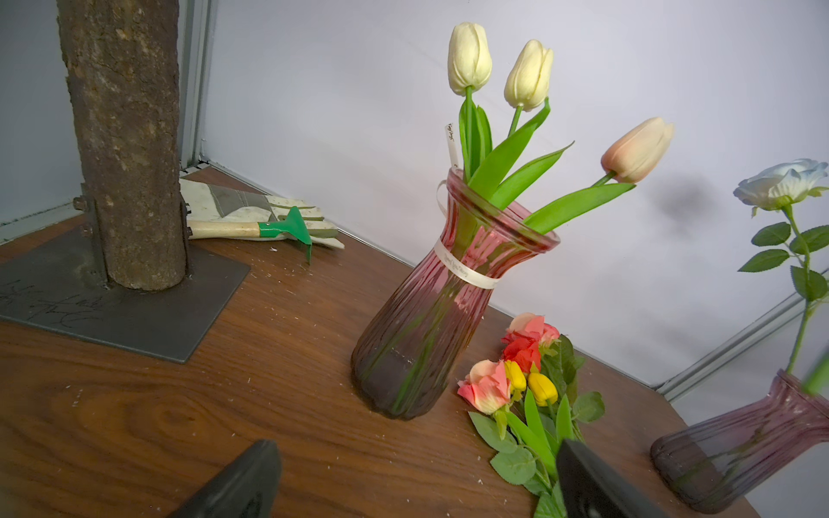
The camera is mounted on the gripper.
Swinging the camera left or right would put the tree trunk farther from the centre of view. Which is it?
(A) right
(B) left
A
If y counts upward from the bottom of the image, does max(y of the ribboned vase, y of the glove) equal the y of the ribboned vase?
(A) yes
(B) no
B
To focus on the ribboned vase instead of the glove, should a photographer set the lens farther or nearer?
(A) farther
(B) nearer
B
If the tree trunk and the glove were towed in a line straight toward the camera, would the tree trunk be in front?
(A) yes
(B) no
A
Which is horizontally closer to the image's right edge, the ribboned vase or the tree trunk?
(A) the ribboned vase
(B) the tree trunk
A
Would a person facing the camera see the glove to the left of the ribboned vase?
(A) yes
(B) no
B
